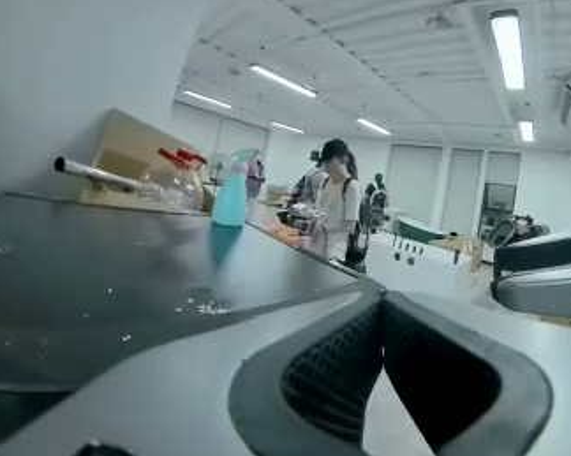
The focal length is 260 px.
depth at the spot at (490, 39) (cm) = 143
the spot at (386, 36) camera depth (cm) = 214
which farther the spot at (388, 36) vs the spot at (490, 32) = spot at (388, 36)
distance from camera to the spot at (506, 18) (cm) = 91
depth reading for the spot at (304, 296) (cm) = 37
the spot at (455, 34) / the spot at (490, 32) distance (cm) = 37
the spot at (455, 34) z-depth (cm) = 167
